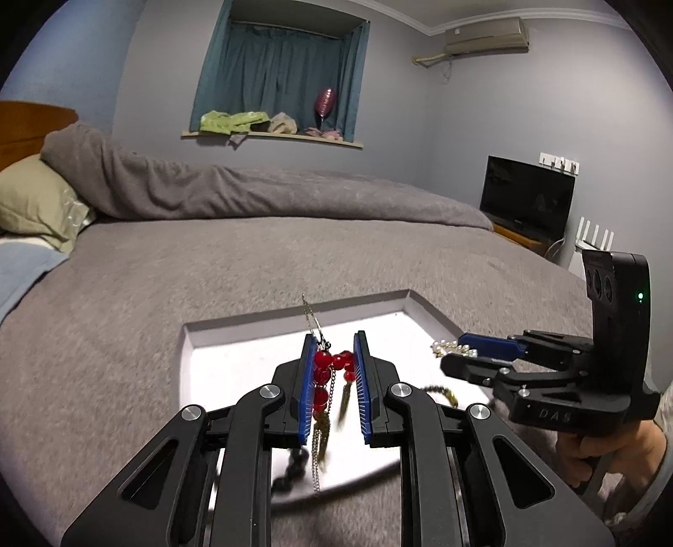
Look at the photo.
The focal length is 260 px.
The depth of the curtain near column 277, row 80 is 2140 millimetres.
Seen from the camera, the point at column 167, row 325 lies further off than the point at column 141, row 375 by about 80 millimetres.
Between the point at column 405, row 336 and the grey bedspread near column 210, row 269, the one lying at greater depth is the grey bedspread near column 210, row 269.
